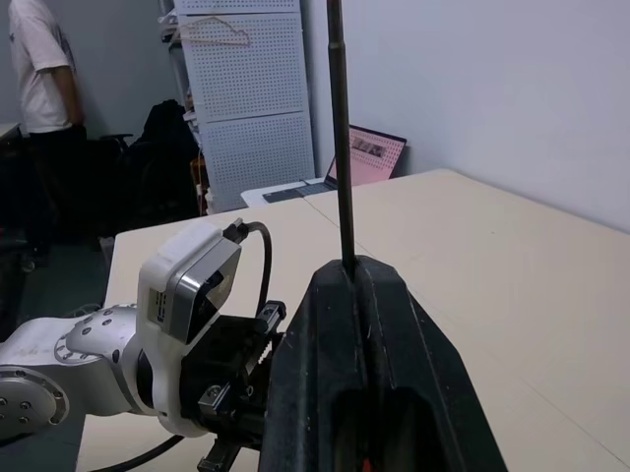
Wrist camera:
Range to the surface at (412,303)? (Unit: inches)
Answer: about 2.9 in
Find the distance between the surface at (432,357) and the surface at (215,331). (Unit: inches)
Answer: about 6.5 in
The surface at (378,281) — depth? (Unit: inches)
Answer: about 3.1 in
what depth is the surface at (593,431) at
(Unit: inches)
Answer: about 12.1 in
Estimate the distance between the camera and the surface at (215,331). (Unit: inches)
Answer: about 8.2 in
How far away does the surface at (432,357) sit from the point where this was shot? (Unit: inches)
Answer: about 2.5 in
